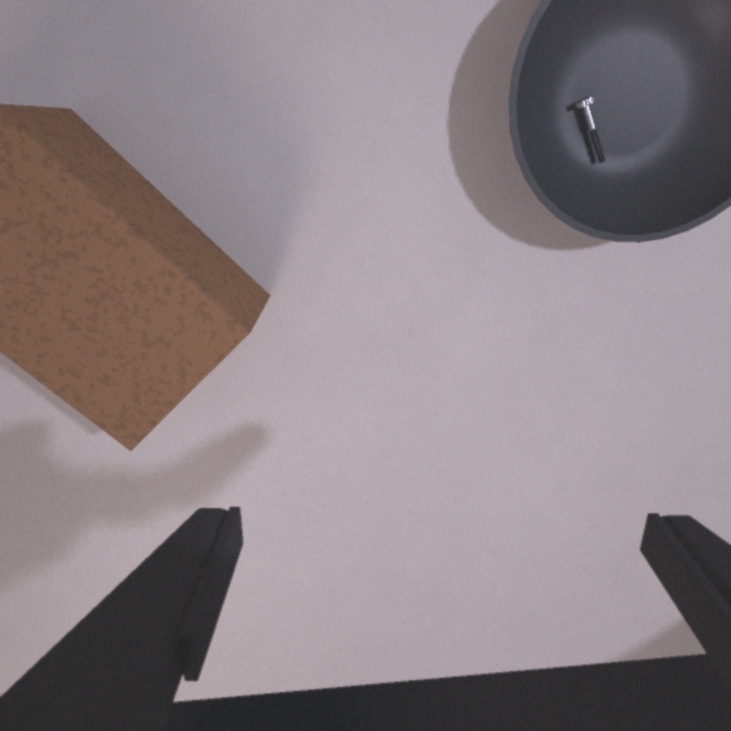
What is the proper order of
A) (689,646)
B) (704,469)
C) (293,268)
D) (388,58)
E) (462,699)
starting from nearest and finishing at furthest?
(388,58)
(293,268)
(704,469)
(689,646)
(462,699)

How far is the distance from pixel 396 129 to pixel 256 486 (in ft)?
0.632

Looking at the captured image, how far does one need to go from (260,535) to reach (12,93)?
24.2 cm

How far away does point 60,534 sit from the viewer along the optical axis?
321 mm

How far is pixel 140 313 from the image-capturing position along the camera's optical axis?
215 millimetres

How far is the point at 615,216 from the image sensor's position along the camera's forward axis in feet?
0.774

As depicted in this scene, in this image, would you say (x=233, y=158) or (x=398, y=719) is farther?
(x=398, y=719)

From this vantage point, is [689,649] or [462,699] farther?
[462,699]

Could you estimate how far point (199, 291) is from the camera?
21.2cm

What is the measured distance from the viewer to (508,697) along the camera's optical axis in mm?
1419

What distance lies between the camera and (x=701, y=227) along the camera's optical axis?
0.842ft

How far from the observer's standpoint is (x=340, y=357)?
0.918 ft

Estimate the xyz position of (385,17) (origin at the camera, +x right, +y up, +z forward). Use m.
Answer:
(0.008, 0.137, 0.224)

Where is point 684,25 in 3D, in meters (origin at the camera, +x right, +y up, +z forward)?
(0.124, 0.132, 0.221)

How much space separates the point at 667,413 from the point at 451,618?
0.174m

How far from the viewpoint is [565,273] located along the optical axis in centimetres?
26.4

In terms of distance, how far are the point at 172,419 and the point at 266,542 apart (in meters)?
0.090
